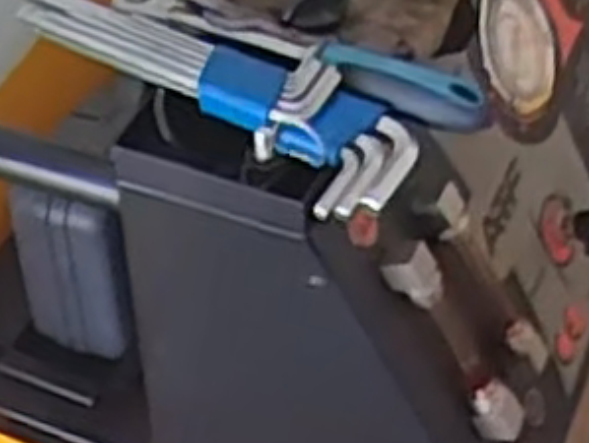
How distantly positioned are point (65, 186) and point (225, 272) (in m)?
0.088

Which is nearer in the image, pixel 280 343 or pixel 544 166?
pixel 280 343

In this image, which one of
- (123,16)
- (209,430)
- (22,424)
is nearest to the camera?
(123,16)

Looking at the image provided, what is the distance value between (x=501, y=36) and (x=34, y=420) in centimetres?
33.7

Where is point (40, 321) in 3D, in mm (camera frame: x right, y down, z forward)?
(-150, 59, 784)

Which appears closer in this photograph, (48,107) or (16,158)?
(16,158)

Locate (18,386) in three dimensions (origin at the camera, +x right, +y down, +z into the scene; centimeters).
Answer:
(-15.8, 9.5, 76.5)

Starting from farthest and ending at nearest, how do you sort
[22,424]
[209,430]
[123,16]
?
1. [22,424]
2. [209,430]
3. [123,16]

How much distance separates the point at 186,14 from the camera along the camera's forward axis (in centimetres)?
60.6

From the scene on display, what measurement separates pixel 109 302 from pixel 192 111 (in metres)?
0.195

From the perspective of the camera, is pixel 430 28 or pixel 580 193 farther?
pixel 580 193

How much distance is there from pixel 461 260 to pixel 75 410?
24.6cm

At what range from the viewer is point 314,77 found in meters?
0.562

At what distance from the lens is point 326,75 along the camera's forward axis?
0.560 meters

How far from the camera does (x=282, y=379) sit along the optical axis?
626 millimetres

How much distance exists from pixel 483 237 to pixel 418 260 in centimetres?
7.9

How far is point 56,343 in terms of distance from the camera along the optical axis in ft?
2.567

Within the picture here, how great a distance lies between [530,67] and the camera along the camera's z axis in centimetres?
71.5

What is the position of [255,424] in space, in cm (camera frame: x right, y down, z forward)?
(-2.0, 9.9, 66.2)

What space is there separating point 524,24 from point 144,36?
0.742ft

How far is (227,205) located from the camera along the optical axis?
560mm

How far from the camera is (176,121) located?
580mm

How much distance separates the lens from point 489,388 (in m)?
0.630
